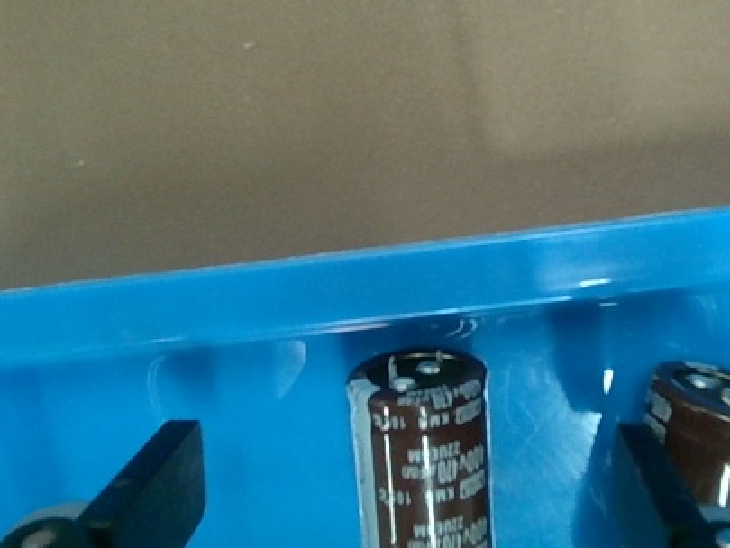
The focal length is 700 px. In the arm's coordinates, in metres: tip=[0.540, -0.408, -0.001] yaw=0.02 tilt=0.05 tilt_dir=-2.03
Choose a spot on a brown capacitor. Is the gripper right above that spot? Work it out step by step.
Brown capacitor: pixel (422, 473)
Going straight down, the gripper lands at: (408, 461)
Error right in the picture ≈ 0.004 m
Error up in the picture ≈ 0.010 m
Picture right, in the arm's axes = (cos(yaw), sin(yaw)) = (cos(0.02), sin(0.02)) = (1.000, 0.020)
Picture up, in the arm's axes = (-sin(yaw), cos(yaw)) = (-0.020, 1.000)
Move = error right × picture right + error up × picture up = 0.004 × (1.000, 0.020) + 0.010 × (-0.020, 1.000) = (0.004, 0.010) m
New position = tip + move = (0.540, -0.408) + (0.004, 0.010) = (0.544, -0.398) m
Distance to move = √(0.004² + 0.010²) = 0.011 m
Lined up (within 0.02 m)? 0.011 < 0.02, so yes
